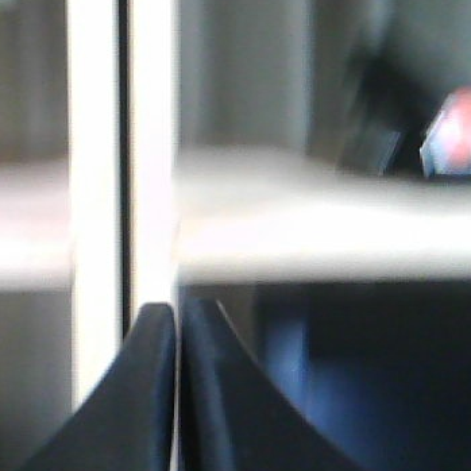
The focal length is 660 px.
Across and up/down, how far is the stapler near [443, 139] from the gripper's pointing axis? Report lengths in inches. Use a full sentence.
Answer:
The sideways and vertical offset from the gripper's axis to the stapler near [443, 139] is 5.9 in to the right and 1.7 in down.
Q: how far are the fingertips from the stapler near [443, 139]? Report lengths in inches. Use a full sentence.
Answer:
Right now, the stapler near [443, 139] is 11.4 in from the gripper tips.
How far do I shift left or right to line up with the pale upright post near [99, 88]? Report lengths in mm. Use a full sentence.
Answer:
The TCP must translate sideways to align with the pale upright post near [99, 88], by 29 mm to the left.
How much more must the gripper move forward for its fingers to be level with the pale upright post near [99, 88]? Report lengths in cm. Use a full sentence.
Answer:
The along-axis distance from the fingertips to the pale upright post near [99, 88] works out to 16.9 cm.
